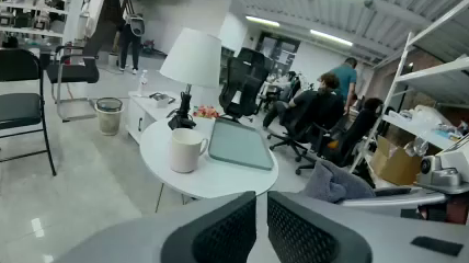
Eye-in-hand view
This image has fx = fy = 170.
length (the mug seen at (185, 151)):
11.7 cm
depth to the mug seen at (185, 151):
37.9 cm
